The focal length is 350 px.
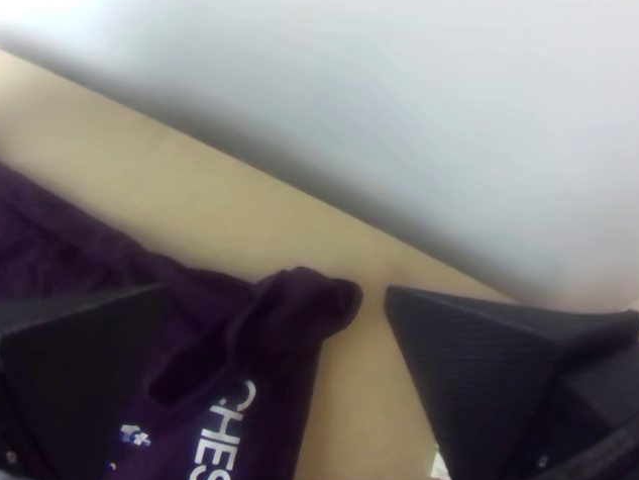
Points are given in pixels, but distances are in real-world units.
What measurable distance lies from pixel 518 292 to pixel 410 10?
1.734 feet

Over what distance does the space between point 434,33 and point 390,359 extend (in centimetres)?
31.2

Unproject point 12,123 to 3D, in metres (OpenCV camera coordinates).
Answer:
(-0.339, -0.122, 0.256)

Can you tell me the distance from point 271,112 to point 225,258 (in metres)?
0.206

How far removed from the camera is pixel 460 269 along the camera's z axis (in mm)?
563

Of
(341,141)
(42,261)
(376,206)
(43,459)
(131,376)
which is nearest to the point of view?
(43,459)

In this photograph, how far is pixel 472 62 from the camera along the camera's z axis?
0.290 meters

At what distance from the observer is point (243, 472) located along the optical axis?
0.191 meters

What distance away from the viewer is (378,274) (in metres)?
0.352

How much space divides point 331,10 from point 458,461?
351mm

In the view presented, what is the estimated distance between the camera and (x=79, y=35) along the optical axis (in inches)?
14.14

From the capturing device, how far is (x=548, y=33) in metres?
0.238

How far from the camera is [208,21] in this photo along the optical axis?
317mm

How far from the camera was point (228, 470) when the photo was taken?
18.7 cm

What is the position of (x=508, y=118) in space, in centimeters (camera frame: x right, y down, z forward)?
(21.4, -12.7, 32.8)

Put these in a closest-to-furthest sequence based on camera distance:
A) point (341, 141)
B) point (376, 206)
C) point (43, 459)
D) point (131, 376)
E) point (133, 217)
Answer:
point (43, 459), point (131, 376), point (133, 217), point (341, 141), point (376, 206)

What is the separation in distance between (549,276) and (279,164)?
1.652 ft

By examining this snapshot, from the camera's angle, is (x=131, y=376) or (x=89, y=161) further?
(x=89, y=161)

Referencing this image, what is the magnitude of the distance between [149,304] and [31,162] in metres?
0.304

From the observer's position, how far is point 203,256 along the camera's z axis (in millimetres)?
289

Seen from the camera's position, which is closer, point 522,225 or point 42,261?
point 42,261

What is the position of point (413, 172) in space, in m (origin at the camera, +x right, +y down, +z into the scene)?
(0.120, -0.084, 0.425)
